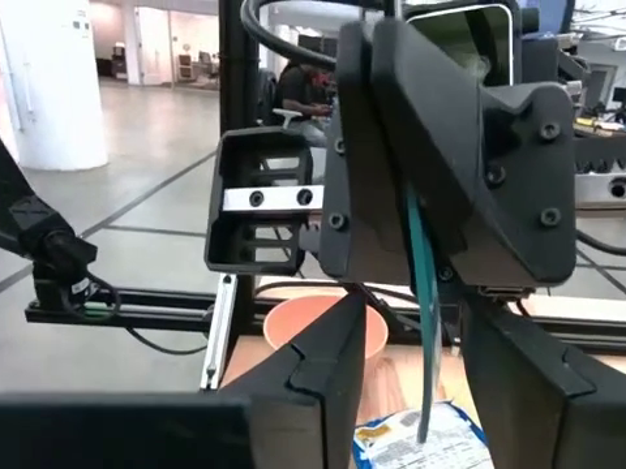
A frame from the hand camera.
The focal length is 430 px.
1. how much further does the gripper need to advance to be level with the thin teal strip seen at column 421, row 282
6 mm along the approach axis.
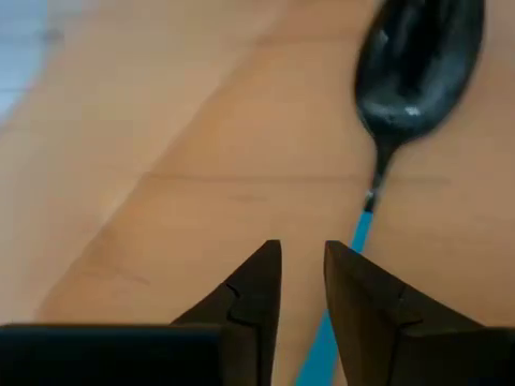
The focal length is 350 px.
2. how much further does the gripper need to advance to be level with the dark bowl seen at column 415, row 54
41 mm along the approach axis.
